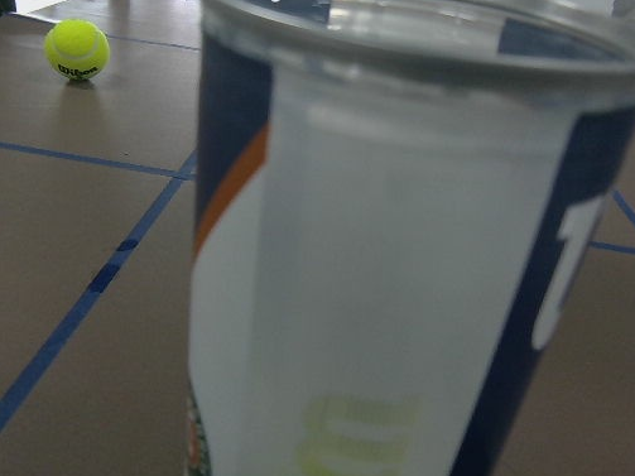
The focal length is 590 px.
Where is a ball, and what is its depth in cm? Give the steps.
Pixel: (76, 46)
Opposite edges: (52, 65), (101, 32)
Size in pixels = √((101 - 52)² + (65 - 32)²) = 59 px
True size ≈ 6.5 cm
Distance from the camera = focal length × true size / size in pixels = 590 × 6.5 / 59 = 65.0 cm
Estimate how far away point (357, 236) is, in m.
0.105
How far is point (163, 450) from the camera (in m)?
0.264
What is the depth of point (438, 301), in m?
0.115
